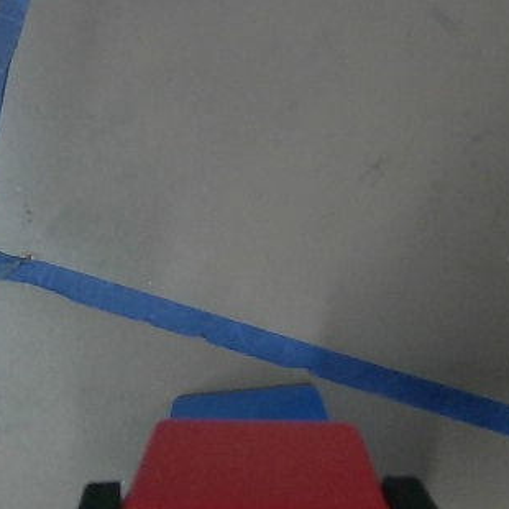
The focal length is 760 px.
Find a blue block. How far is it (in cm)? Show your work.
Pixel: (243, 403)
Edges: (175, 400), (322, 402)
Size in pixels = sqrt((322 - 175)**2 + (402 - 400)**2) = 147 px
Physical size ~ 4.8 cm
Depth = focal length * physical size / size in pixels = 760 * 4.8 / 147 = 24.8 cm
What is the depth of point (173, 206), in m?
0.245
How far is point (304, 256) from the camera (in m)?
0.245
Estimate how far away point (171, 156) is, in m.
0.243
